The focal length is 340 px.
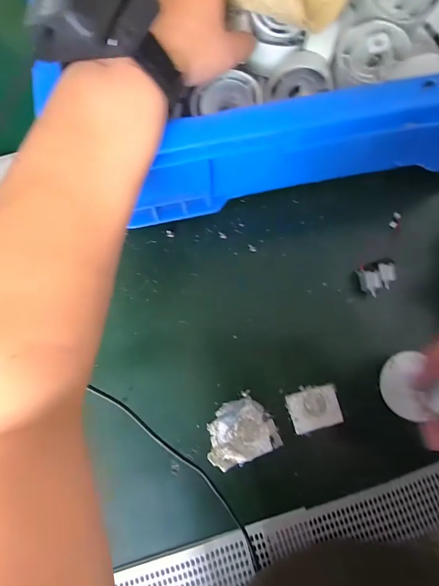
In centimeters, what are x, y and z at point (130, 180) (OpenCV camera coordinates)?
(-4.7, -5.9, 17.8)

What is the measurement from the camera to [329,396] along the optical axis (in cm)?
31.6

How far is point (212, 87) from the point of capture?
0.868 feet

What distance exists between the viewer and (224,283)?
33.3 centimetres

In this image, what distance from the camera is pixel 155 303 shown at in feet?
1.076

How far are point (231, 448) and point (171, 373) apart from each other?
0.087 m

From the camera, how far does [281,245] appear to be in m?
0.341

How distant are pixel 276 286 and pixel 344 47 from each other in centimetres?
20.7

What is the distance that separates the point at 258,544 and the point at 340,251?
28.1 cm

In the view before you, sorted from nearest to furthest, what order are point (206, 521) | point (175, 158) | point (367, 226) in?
point (175, 158) < point (206, 521) < point (367, 226)

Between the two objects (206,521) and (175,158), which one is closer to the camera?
(175,158)

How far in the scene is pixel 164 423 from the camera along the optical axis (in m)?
0.313

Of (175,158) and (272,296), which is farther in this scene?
(272,296)

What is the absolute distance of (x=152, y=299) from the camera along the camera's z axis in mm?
328

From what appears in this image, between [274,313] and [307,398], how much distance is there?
8.5 cm

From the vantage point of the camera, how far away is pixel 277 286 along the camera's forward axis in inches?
13.22

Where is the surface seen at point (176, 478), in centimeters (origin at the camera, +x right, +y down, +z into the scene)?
(-4.0, 17.2, 31.3)

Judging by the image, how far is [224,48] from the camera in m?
0.219

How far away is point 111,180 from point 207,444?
244mm

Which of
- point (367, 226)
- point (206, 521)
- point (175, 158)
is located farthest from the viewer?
point (367, 226)

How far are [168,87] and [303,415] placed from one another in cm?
28.0

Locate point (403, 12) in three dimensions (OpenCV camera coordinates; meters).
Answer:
(0.156, -0.237, 0.285)
